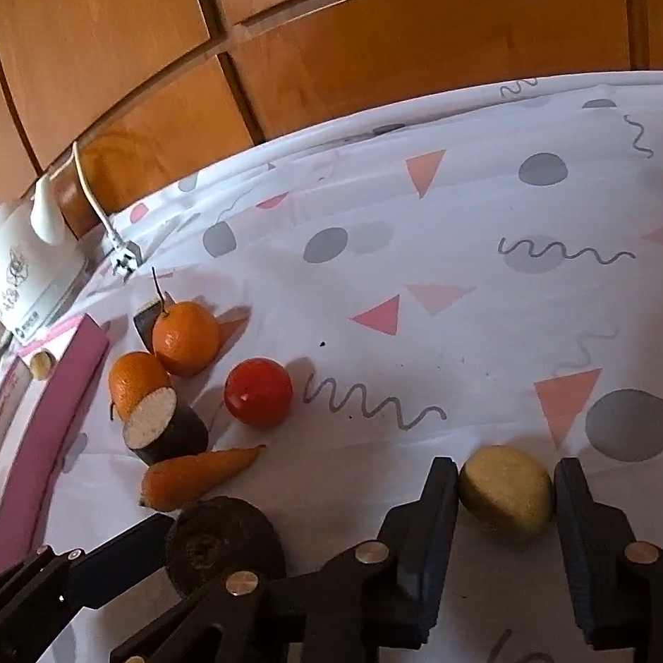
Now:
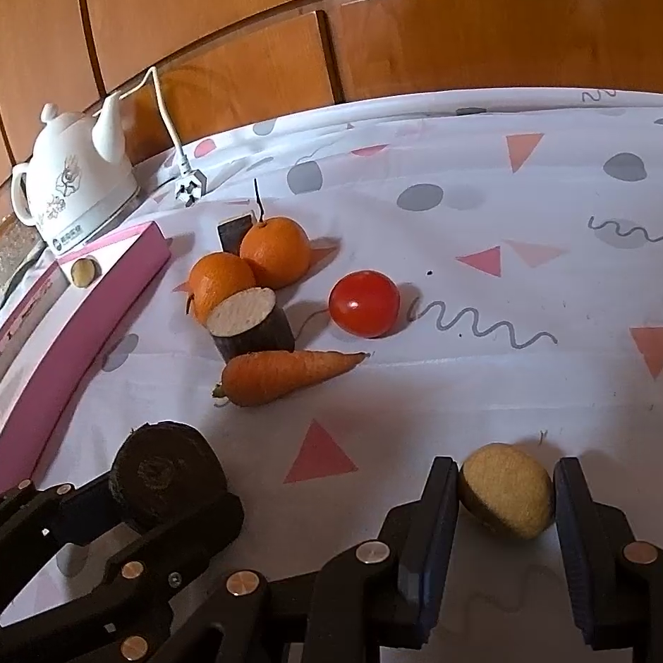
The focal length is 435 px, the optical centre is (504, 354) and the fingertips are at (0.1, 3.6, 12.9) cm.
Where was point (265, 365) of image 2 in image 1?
[171, 475]
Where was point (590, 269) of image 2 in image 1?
[496, 308]
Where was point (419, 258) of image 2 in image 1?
[317, 323]
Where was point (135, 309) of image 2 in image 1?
[83, 405]
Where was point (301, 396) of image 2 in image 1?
[212, 497]
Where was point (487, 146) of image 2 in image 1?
[390, 173]
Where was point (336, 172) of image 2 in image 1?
[245, 229]
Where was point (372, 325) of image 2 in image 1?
[264, 416]
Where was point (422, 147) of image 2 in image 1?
[324, 187]
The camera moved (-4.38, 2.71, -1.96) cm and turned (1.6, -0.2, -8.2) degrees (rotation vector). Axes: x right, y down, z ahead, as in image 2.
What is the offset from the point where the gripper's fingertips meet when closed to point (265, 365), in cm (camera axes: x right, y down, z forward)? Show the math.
Same point in image 1: (171, 475)
Lens distortion: too large to triangulate
Depth ≈ 14.7 cm
Right of the camera ≈ -9.0 cm
Down from the camera ≈ 0.4 cm
From the fingertips = (right, down, depth) - fingertips = (-9.0, 0.4, 14.7) - (0.1, 3.6, 12.9) = (-9.1, -3.2, 1.8) cm
Between the fingers? no
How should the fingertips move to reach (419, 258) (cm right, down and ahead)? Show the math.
Same point in image 1: (317, 323)
Lens distortion: too large to triangulate
Depth ≈ 22.0 cm
Right of the camera ≈ -4.4 cm
Down from the camera ≈ -5.0 cm
From the fingertips = (right, down, depth) - fingertips = (-4.4, -5.0, 22.0) - (0.1, 3.6, 12.9) = (-4.5, -8.6, 9.1) cm
Between the fingers? no
